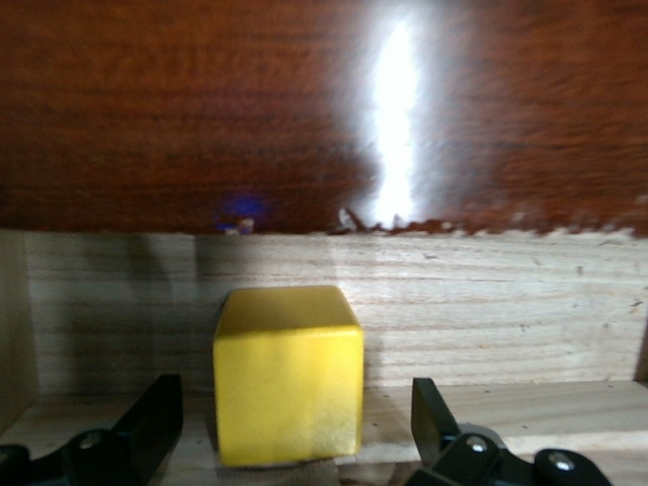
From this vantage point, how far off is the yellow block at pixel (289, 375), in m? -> Depth: 0.128 metres.
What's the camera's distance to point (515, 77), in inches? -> Roughly 3.3 inches from the viewpoint.
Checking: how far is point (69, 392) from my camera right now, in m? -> Depth: 0.168 metres.
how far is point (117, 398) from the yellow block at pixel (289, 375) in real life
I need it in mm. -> Somewhere around 91 millimetres.
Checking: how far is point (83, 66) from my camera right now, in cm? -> Looks like 7.2 centimetres.
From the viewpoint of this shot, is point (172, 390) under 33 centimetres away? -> Yes
